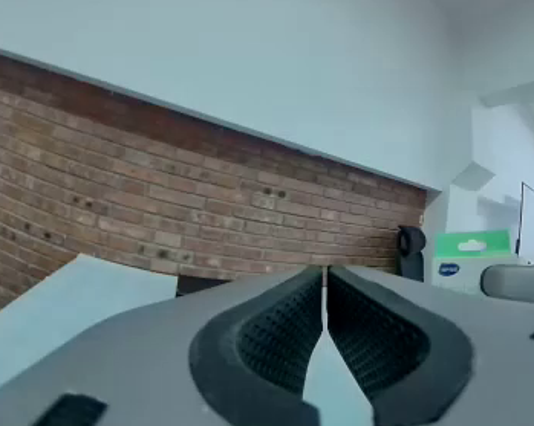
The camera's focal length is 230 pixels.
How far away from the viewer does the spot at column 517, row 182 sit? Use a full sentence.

The range from the camera to the spot at column 517, row 182 is 172.7 cm.

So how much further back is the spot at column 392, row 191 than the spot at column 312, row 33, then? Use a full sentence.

With the spot at column 312, row 33 set to zero depth, the spot at column 392, row 191 sits at 42.2 cm.

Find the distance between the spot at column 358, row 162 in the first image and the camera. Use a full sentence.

The range from the camera to the spot at column 358, row 162 in the first image is 105.4 cm.

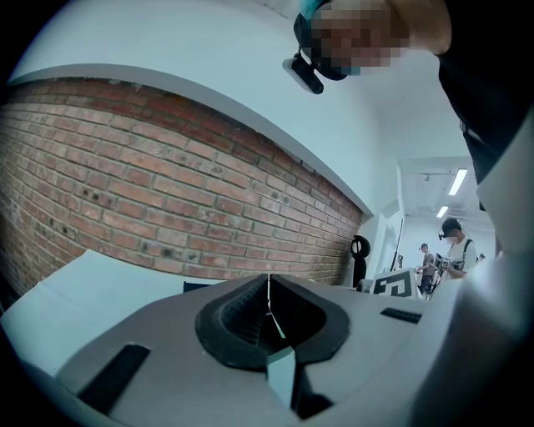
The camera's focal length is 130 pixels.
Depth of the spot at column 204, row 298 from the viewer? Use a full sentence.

The spot at column 204, row 298 has a depth from the camera of 6.3 cm.

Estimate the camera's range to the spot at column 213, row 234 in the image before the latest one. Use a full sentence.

Relative to the camera, the spot at column 213, row 234 in the image before the latest one sits at a depth of 103.8 cm.

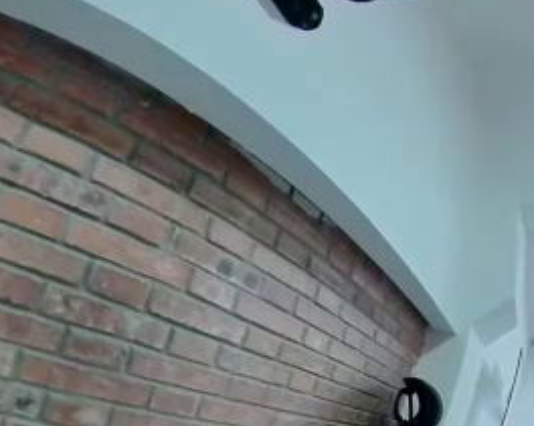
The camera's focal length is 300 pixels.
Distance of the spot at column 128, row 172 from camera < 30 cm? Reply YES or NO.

NO

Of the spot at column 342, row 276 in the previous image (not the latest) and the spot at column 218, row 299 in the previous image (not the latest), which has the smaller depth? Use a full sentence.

Between the spot at column 342, row 276 in the previous image (not the latest) and the spot at column 218, row 299 in the previous image (not the latest), the one that comes first in depth is the spot at column 218, row 299 in the previous image (not the latest).

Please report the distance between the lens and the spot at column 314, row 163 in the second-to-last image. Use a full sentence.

In camera coordinates, the spot at column 314, row 163 in the second-to-last image has a depth of 60.6 cm.

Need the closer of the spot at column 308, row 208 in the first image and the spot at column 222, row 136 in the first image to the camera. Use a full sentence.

Between the spot at column 308, row 208 in the first image and the spot at column 222, row 136 in the first image, the one more in the foreground is the spot at column 222, row 136 in the first image.

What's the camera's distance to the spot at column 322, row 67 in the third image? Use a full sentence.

The camera is separated from the spot at column 322, row 67 in the third image by 71.0 cm.

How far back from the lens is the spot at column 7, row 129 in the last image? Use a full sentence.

Measured from the camera, the spot at column 7, row 129 in the last image is 38.5 cm away.

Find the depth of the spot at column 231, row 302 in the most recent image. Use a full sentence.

The range from the camera to the spot at column 231, row 302 in the most recent image is 61.2 cm.

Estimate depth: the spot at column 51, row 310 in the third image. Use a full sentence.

The spot at column 51, row 310 in the third image has a depth from the camera of 37.2 cm.

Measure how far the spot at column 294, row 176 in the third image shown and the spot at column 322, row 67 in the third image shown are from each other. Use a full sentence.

In the real scene, the spot at column 294, row 176 in the third image shown and the spot at column 322, row 67 in the third image shown are separated by 25.3 cm, point to point.

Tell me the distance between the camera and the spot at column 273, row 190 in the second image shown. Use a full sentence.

The spot at column 273, row 190 in the second image shown has a depth from the camera of 60.1 cm.

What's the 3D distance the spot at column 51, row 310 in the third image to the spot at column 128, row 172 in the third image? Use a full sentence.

The 3D distance between the spot at column 51, row 310 in the third image and the spot at column 128, row 172 in the third image comes to 26.8 cm.

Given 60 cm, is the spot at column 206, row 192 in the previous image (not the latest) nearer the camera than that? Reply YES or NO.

YES

